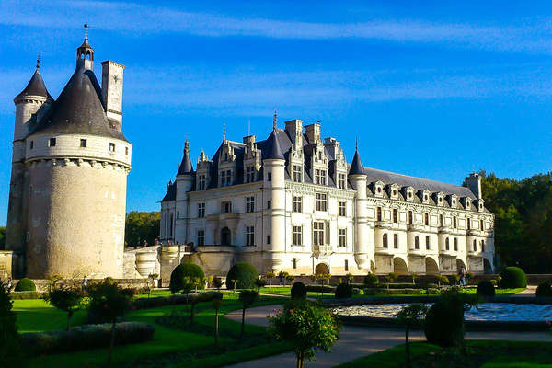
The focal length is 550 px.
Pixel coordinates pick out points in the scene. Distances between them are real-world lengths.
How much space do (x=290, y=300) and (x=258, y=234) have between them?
36178 millimetres

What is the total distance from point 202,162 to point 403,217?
23.7m

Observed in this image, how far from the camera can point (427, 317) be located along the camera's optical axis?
45.2 feet

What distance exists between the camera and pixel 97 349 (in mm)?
14219

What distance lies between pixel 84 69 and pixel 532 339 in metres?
37.1

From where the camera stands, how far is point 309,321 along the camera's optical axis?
10.2 meters

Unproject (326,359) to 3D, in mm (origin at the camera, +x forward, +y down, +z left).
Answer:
(12344, 3965, -1134)

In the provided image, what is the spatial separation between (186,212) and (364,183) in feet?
58.9

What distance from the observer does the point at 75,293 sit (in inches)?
632

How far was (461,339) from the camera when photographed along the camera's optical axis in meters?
13.2

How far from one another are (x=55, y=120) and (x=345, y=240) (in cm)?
2772

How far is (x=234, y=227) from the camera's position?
161 ft

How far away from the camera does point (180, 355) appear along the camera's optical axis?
44.7ft

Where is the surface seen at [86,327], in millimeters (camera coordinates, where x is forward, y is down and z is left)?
(14359, 3765, 4975)

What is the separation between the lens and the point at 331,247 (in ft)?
164

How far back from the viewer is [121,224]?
39688mm

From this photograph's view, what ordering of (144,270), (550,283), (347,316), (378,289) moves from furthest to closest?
(144,270), (378,289), (550,283), (347,316)

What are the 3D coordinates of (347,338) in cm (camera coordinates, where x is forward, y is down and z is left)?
(1543, 436, -202)

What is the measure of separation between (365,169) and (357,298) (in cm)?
3584

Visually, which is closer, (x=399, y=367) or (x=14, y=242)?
(x=399, y=367)

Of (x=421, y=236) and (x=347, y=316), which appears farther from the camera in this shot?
(x=421, y=236)

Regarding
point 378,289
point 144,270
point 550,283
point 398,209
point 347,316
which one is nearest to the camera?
point 347,316
